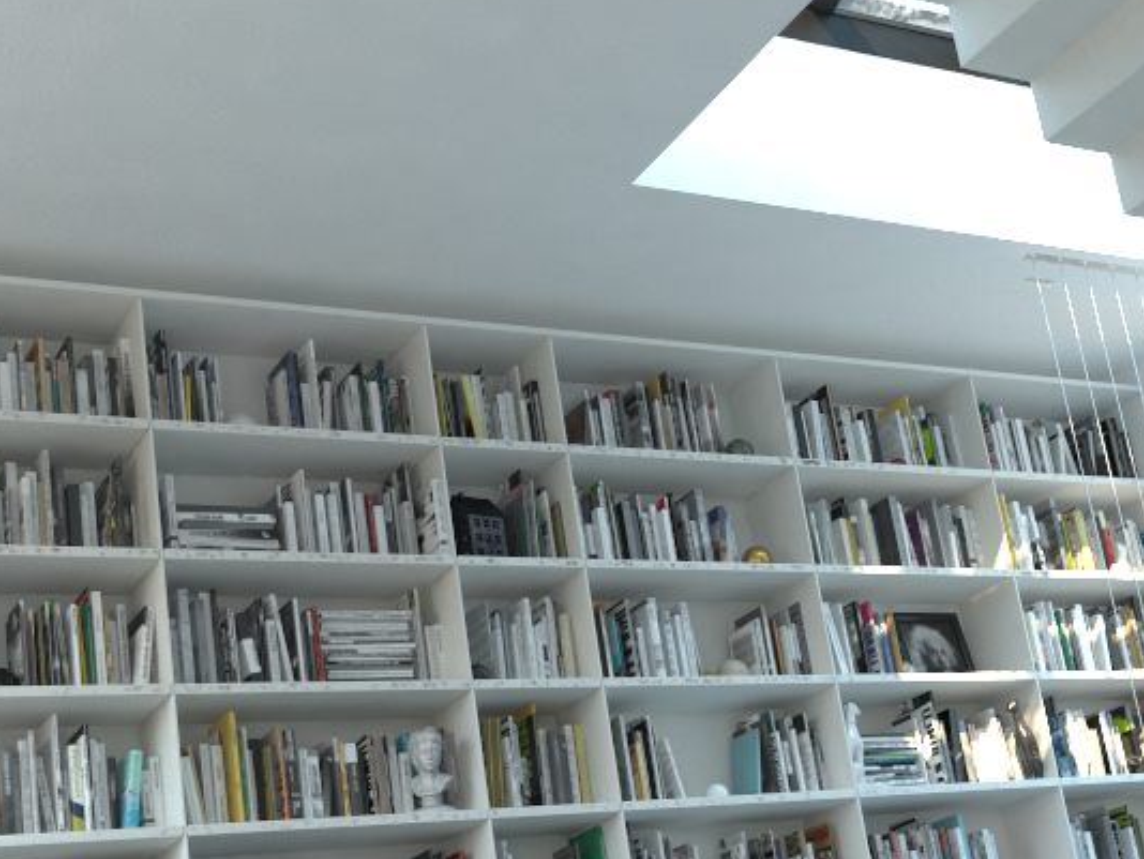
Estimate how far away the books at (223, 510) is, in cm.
530.1
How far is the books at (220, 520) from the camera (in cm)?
529.0
